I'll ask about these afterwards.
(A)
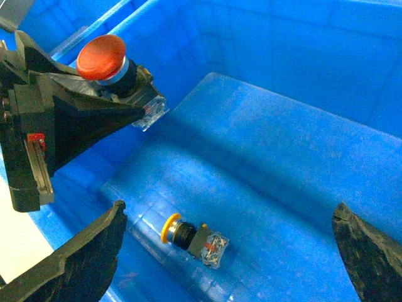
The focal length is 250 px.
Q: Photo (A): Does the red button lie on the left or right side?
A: left
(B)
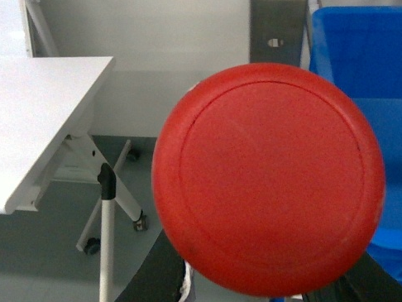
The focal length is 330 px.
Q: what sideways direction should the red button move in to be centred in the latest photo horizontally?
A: left
